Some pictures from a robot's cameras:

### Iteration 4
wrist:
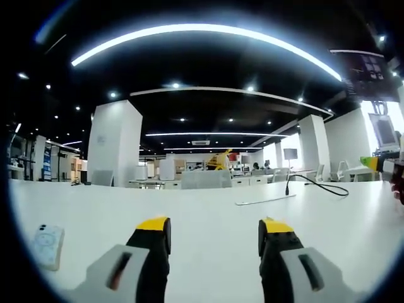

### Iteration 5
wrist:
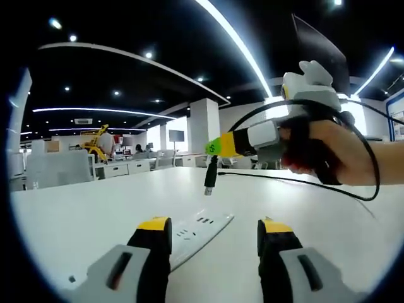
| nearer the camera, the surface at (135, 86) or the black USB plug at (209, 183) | the black USB plug at (209, 183) |

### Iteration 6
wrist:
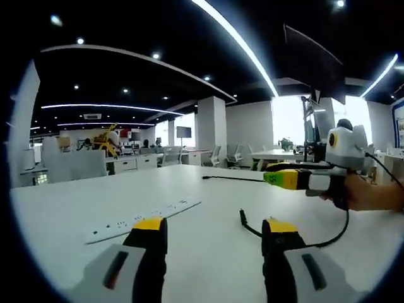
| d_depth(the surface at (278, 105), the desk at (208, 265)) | 3.87 meters |
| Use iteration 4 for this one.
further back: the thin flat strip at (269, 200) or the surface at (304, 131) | the surface at (304, 131) |
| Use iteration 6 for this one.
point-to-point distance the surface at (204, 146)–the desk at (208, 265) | 4.43 meters |
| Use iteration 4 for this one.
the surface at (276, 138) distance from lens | 5.96 meters |
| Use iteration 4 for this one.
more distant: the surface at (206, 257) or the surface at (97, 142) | the surface at (97, 142) |
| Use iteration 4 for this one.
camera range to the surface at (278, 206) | 0.40 meters |
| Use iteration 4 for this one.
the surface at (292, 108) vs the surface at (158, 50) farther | the surface at (292, 108) |
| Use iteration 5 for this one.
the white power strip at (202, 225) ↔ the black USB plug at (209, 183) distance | 0.07 meters |
